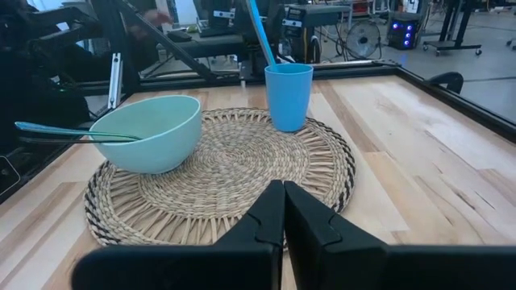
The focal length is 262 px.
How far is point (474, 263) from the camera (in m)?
0.035
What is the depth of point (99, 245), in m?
0.273
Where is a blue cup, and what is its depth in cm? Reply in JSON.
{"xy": [288, 96], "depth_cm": 41.7}
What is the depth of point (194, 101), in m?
0.393
